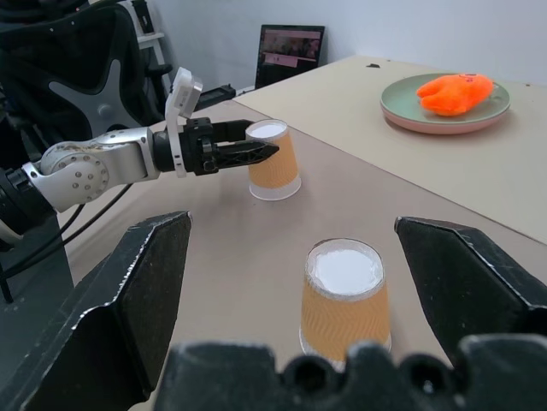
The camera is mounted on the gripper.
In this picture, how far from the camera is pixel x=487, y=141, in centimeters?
Around 48.1 centimeters.
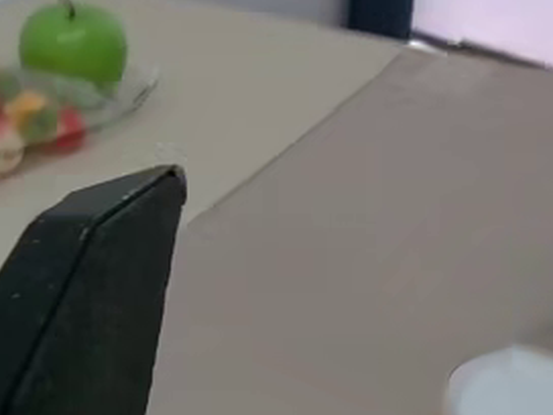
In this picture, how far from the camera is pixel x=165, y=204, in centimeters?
Around 9.6 centimeters.
